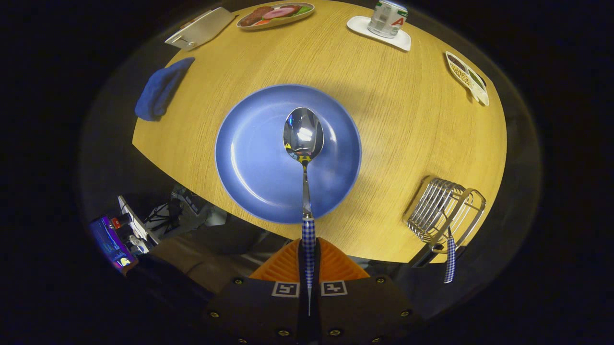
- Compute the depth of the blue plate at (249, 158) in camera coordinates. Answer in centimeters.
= 22.4
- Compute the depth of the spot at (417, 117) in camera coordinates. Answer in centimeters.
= 19.2
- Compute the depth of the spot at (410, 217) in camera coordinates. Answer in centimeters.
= 20.9
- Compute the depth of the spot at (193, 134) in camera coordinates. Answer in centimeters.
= 23.8
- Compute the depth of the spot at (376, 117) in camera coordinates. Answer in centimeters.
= 20.2
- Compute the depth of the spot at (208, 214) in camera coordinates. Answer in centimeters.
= 99.5
